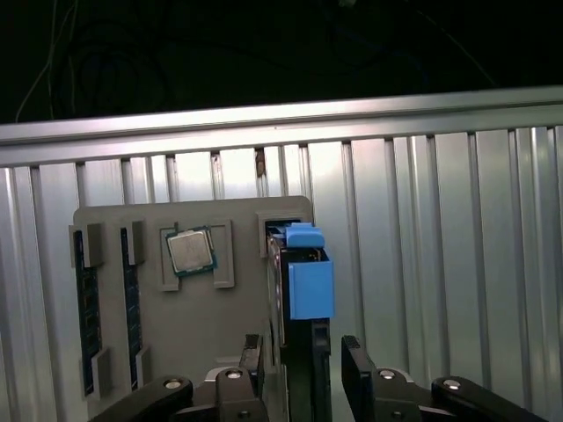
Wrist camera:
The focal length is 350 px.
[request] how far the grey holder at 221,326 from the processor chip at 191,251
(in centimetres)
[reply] 7.3 cm
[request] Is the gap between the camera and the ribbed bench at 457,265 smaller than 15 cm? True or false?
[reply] false
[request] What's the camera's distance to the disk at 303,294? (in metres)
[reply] 0.157 m
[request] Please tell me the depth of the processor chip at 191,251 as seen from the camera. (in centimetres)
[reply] 29.1 cm
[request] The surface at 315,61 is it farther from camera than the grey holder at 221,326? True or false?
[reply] true
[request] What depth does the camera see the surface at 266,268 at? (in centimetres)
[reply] 30.6 cm
